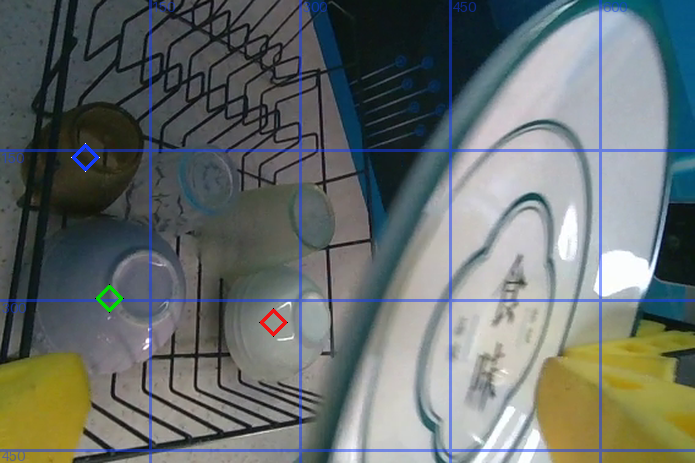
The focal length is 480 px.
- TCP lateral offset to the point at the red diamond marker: Left 1.3 in.
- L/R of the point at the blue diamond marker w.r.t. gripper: Left.
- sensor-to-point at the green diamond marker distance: 11.9 in.
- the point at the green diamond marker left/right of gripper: Left.
